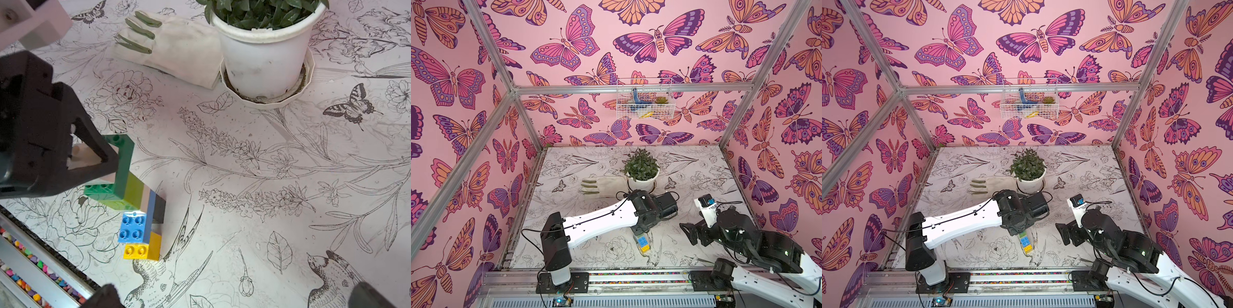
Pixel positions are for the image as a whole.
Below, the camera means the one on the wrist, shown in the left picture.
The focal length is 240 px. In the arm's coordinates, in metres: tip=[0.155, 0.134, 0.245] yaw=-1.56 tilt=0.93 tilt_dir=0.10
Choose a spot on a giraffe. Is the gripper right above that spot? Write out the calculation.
Giraffe: at (133, 227)
Going straight down, the gripper lands at: (257, 292)
Offset right in the image: about -0.147 m
Offset up in the image: about 0.067 m
Image right, in the arm's axes = (cos(yaw), sin(yaw)) = (cos(-1.56), sin(-1.56)) = (0.011, -1.000)
Image up, in the arm's axes = (-sin(yaw), cos(yaw)) = (1.000, 0.011)
Move = offset right * image right + offset up * image up = -0.147 * (0.011, -1.000) + 0.067 * (1.000, 0.011) = (0.065, 0.148) m
New position = tip + move = (0.155, 0.134) + (0.065, 0.148) = (0.220, 0.282) m
Length of the move = sqrt(0.065^2 + 0.148^2) = 0.162 m
Lined up (within 0.02 m)? 0.162 >= 0.02, so no
